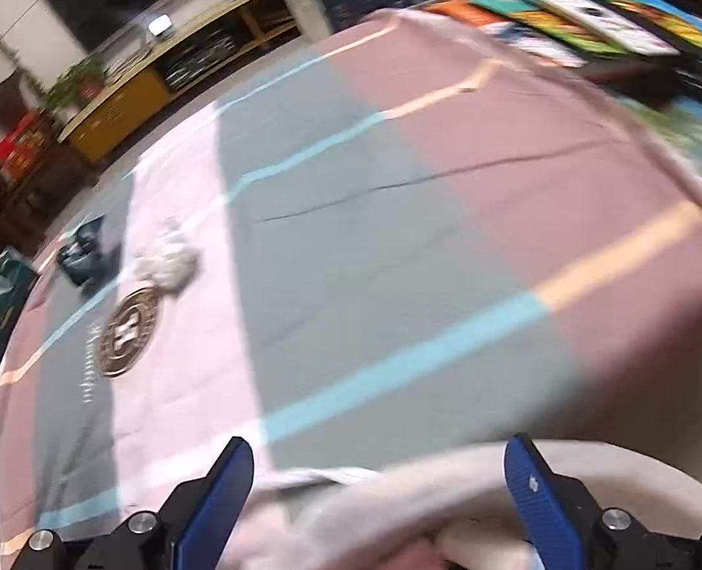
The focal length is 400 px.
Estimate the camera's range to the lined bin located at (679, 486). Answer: 10.1 cm
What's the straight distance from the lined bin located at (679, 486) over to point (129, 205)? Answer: 54.1 cm
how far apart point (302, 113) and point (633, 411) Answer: 37.0 cm
